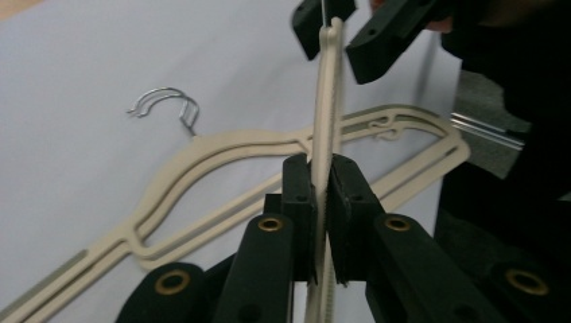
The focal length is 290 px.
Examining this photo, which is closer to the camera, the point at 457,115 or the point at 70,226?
the point at 70,226

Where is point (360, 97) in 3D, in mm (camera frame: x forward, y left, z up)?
(302, -77, 66)

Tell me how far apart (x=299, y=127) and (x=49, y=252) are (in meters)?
0.21

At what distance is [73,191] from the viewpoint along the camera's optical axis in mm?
220

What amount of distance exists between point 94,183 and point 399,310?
0.24 meters

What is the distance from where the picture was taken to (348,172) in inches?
3.69

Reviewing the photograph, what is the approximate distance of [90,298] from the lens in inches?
7.08

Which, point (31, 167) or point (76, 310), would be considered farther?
point (31, 167)

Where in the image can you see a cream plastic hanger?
[326, 101]

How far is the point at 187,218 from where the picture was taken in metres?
0.21

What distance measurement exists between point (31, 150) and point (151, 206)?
0.398ft

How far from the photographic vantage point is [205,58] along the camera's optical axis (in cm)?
32.3

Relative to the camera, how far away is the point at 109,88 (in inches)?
11.23

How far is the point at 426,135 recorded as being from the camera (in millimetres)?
277

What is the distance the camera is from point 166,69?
1.009ft

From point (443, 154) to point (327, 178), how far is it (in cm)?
21.6

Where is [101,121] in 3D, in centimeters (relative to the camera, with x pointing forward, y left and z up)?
(26.1, 16.5, 3.6)

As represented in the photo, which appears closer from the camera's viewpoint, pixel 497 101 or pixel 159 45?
pixel 159 45
